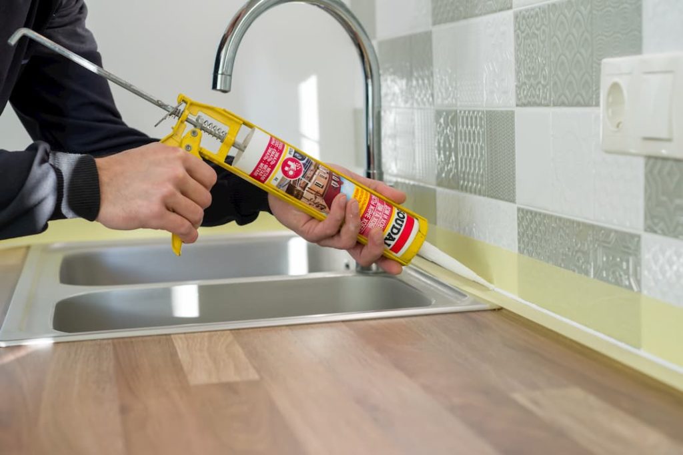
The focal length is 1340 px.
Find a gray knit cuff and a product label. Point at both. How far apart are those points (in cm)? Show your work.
Gray knit cuff: at (77, 185), depth ≈ 141.8 cm
Product label: at (324, 189), depth ≈ 147.7 cm
Offset in the image plane ≈ 26.2 cm
Depth offset = 147.7 − 141.8 = 5.9 cm
Distance = √(offset in the image plane² + depth offset²) = √(26.2² + 5.9²) = 26.9 cm
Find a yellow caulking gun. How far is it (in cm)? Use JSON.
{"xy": [272, 165], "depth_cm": 144.6}
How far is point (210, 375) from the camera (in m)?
1.28
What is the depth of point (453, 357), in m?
1.30
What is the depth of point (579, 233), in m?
1.39
